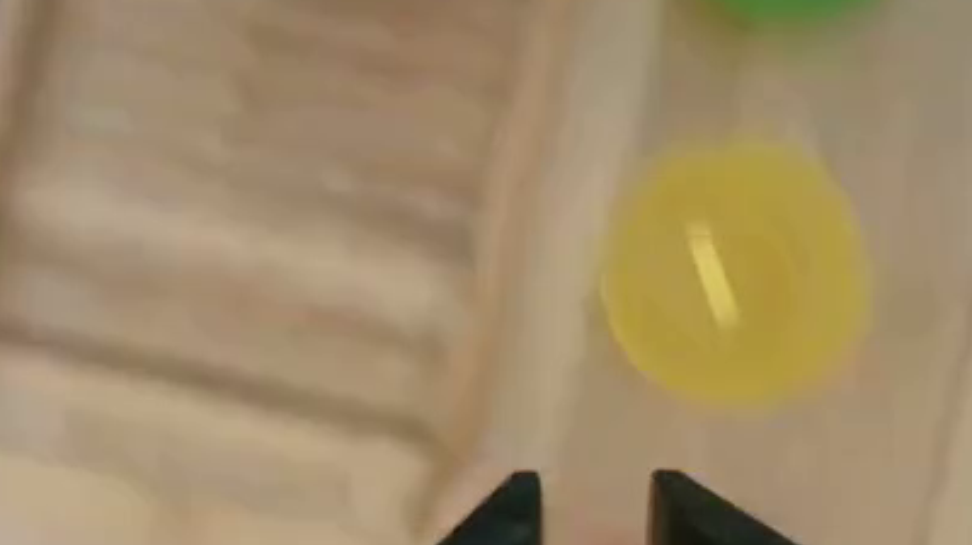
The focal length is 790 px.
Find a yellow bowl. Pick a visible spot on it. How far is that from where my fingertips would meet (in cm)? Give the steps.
Where the fingertips would meet: pixel (610, 505), depth ≈ 11.0 cm
Yellow bowl: pixel (733, 272), depth ≈ 38.8 cm
Forward = object depth − fingertip depth = 38.8 − 11.0 = 27.8 cm
Right of the fingertips ≈ 8.7 cm
Down from the fingertips ≈ -6.6 cm
Total distance = √(forward² + right² + down²) = √(27.8² + 8.7² + (-6.6)²) = 29.9 cm
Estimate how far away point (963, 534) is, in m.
0.40
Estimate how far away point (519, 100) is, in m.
0.37
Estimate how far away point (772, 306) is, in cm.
38.9
